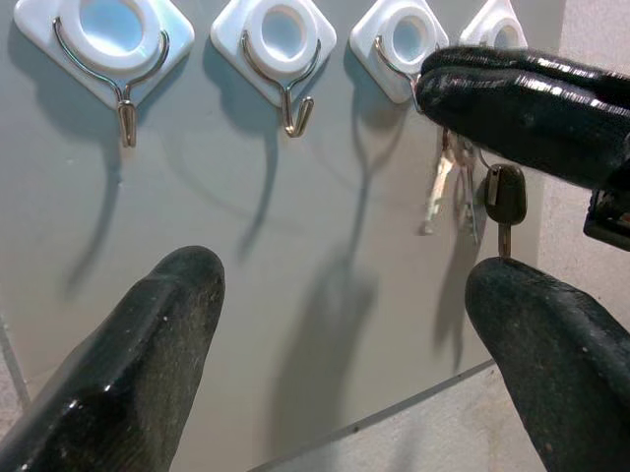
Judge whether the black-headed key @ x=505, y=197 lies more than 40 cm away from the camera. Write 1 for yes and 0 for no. 0
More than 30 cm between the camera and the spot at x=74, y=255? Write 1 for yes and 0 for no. 0
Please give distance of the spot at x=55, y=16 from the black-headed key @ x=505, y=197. 21.1 cm
